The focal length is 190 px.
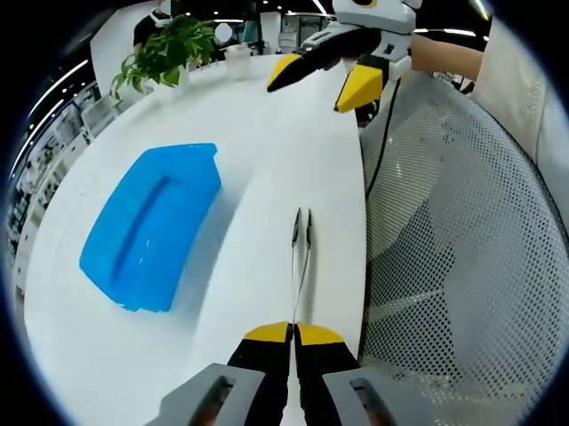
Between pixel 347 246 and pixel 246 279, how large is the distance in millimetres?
94

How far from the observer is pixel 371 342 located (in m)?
0.135

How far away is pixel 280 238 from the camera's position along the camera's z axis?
0.561ft

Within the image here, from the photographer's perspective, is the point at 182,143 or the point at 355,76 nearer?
the point at 355,76

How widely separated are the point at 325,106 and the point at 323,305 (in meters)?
0.374

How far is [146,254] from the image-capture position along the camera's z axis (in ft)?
0.504

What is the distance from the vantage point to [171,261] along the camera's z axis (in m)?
0.131

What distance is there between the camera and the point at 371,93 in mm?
97

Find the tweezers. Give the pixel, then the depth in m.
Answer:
(295, 237), 0.170 m

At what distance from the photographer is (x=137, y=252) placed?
0.153m

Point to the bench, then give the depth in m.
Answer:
[258,133], 0.263 m

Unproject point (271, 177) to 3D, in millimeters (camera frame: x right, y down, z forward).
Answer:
(-27, -62, 210)

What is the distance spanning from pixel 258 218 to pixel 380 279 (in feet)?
0.442

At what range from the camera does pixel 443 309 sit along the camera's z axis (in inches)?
4.05

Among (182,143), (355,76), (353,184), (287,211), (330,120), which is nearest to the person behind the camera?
(355,76)

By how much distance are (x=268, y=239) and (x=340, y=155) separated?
0.506 feet

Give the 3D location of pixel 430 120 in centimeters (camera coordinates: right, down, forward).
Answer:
(16.6, -13.7, 15.4)

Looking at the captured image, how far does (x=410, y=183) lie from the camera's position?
0.179 meters

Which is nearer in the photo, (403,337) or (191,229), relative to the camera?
(403,337)
